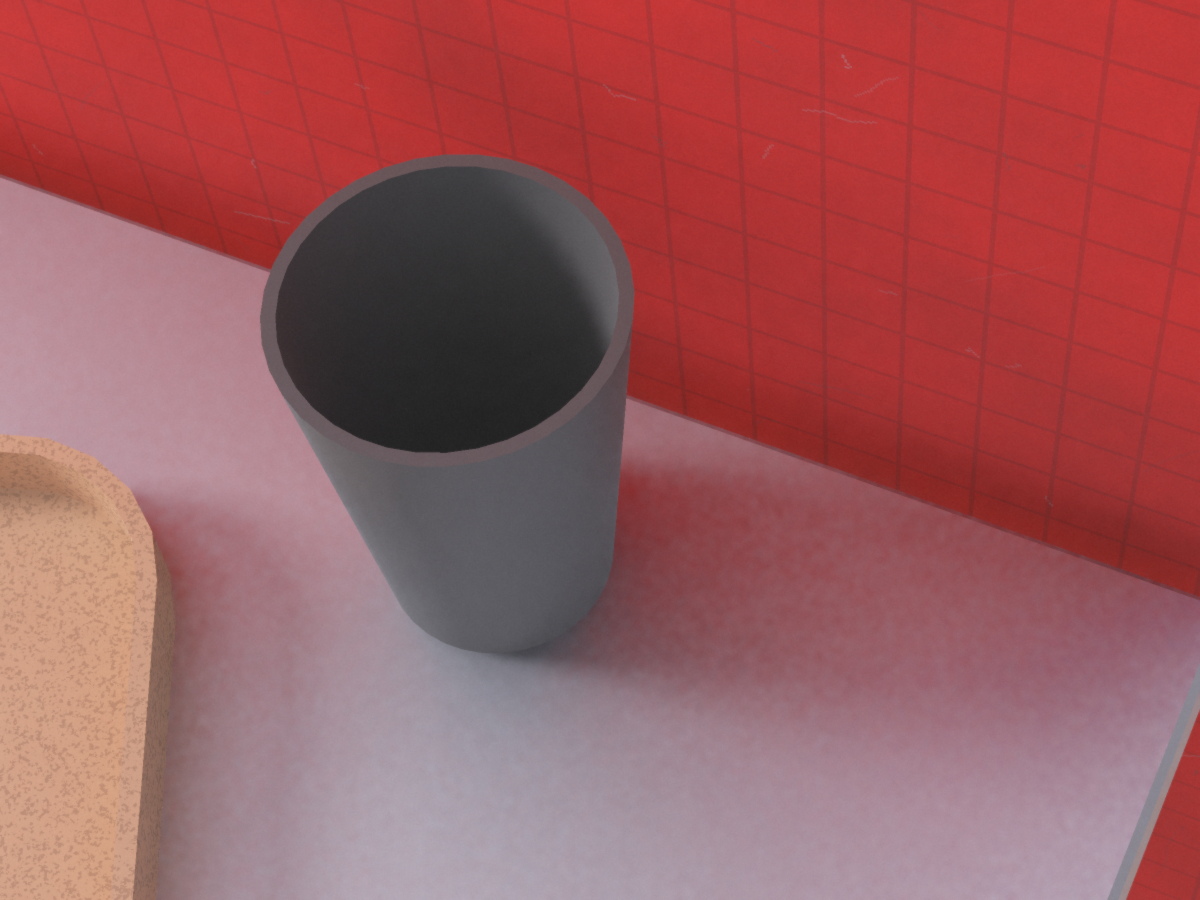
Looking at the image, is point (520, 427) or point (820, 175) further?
point (520, 427)

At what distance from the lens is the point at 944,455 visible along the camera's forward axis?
0.630m

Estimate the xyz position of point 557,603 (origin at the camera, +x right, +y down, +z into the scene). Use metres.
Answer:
(-0.009, 0.033, 0.589)

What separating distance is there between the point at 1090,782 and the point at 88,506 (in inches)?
9.10

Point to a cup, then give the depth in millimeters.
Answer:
(461, 360), 598 millimeters

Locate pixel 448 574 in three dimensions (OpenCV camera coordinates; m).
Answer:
(-0.031, 0.025, 0.564)

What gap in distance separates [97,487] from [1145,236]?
0.773 feet

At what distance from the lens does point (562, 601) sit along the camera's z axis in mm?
590

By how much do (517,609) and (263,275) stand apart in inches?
4.94

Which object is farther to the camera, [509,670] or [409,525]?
[509,670]

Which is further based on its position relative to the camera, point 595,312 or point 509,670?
point 509,670

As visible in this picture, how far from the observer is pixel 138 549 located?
60.2cm

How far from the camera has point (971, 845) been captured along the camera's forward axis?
0.573 meters

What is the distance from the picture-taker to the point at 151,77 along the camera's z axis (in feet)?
2.116

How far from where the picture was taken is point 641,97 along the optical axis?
565 mm

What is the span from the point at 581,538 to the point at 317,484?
8.6 cm

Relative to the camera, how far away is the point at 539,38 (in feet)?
1.848

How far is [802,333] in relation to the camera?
61.3cm
